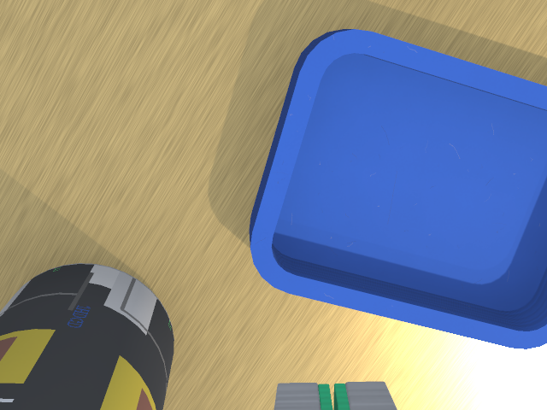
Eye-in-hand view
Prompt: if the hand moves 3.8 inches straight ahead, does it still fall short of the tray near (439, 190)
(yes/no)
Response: yes

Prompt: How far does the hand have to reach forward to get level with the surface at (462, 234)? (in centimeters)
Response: 12.8 centimeters

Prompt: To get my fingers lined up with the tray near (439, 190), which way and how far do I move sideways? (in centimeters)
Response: right 5.3 centimeters

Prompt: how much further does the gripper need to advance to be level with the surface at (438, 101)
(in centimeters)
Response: 13.0 centimeters

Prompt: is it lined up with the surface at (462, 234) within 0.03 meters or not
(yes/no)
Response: no

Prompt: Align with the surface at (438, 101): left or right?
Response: right

